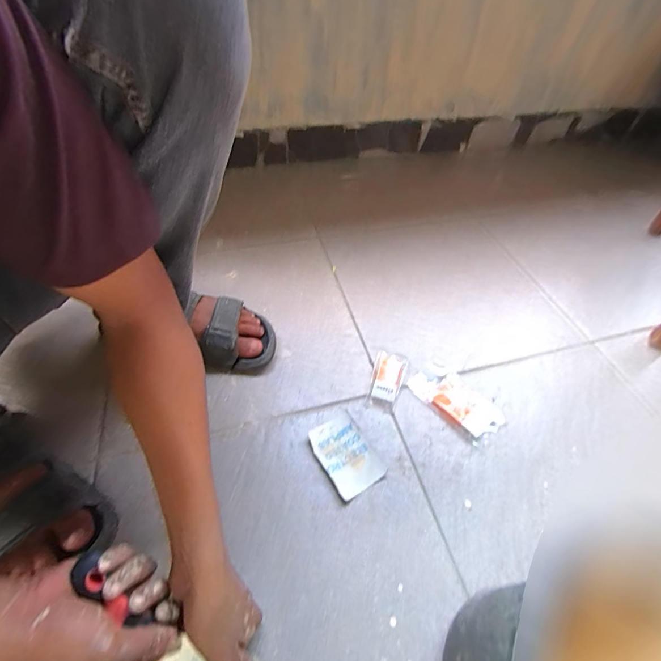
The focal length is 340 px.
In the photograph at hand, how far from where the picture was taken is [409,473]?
0.44 metres

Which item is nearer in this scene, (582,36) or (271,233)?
(271,233)

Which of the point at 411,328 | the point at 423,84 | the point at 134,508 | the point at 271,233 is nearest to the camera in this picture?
the point at 134,508

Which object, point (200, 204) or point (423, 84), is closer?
point (200, 204)

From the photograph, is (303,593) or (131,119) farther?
(303,593)

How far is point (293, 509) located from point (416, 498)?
155 mm

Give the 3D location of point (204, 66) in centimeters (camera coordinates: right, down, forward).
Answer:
(-7.8, -16.5, 21.1)

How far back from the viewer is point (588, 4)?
3.415ft

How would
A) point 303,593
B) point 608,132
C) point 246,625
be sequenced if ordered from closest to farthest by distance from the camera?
point 246,625
point 303,593
point 608,132

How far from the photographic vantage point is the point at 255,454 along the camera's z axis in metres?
0.45

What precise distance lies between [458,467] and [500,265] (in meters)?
0.46

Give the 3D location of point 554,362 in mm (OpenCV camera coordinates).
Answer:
(383, 54, 569)

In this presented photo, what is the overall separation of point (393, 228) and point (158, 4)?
2.180ft

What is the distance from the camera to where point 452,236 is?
0.78 metres

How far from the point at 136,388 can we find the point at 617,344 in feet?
2.45

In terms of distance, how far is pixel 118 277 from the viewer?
0.26 metres

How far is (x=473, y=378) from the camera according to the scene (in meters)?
0.54

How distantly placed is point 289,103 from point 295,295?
55.6 centimetres

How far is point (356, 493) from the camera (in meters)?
0.42

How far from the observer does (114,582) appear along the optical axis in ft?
0.89

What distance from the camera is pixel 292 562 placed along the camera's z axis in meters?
0.38

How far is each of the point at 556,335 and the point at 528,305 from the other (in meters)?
0.08

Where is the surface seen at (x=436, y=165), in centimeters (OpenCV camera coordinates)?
(32.8, -51.1, 103.4)
